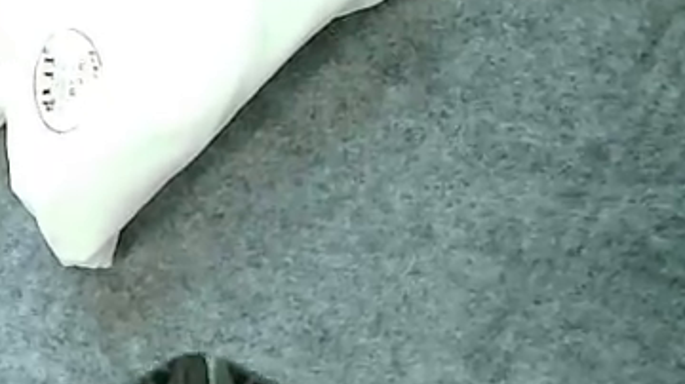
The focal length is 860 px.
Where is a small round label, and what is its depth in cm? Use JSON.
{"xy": [71, 63], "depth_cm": 21.5}
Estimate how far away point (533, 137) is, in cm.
21.5
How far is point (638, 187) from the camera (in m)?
0.210
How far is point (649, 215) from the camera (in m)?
0.209
